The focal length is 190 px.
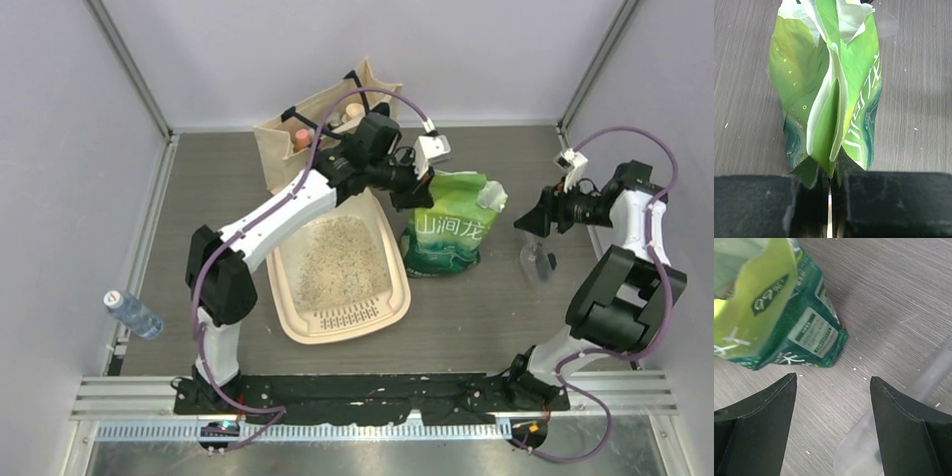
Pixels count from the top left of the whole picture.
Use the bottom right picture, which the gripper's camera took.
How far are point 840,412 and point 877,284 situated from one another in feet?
0.678

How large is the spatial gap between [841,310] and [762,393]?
0.240m

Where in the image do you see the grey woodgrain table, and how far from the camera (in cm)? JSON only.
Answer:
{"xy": [914, 287], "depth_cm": 27.8}

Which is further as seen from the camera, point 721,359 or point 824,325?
point 721,359

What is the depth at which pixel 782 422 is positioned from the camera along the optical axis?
0.375 ft

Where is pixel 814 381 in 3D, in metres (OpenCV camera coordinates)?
(-0.031, 0.041, 0.322)

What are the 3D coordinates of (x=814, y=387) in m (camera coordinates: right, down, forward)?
(-0.031, 0.050, 0.320)

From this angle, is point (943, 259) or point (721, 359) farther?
point (721, 359)

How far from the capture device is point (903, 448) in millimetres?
77

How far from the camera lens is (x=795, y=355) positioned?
0.790 ft

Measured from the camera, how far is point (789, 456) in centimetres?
32.4

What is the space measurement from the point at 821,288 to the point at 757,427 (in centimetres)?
19.3

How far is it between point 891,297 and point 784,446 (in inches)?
9.91

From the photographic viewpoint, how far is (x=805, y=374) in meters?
0.329

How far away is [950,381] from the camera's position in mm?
249

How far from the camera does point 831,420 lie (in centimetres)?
30.3

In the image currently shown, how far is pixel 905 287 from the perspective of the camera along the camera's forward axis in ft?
0.930

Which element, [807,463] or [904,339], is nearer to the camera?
[904,339]

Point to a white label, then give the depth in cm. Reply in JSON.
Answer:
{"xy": [814, 334], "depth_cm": 24.1}
